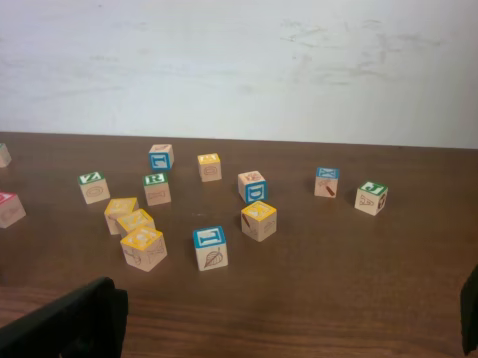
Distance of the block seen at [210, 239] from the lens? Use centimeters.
approximately 32.8 centimeters
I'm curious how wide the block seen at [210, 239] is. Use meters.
approximately 0.028 meters
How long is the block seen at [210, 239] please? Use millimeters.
approximately 41 millimeters
